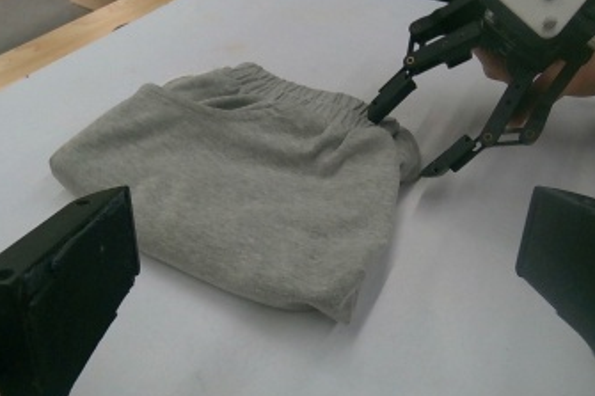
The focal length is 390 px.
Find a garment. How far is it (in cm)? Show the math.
Position in the image: (247, 194)
Opposite edges: (102, 116), (391, 236)
Size in pixels = sqrt((391 - 102)^2 + (236 - 116)^2) = 313 px
Actual size: about 20.4 cm
Depth = focal length * actual size / size in pixels = 390 * 20.4 / 313 = 25.4 cm
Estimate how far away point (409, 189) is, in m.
0.29
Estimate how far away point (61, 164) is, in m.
0.24
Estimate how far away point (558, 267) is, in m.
0.08
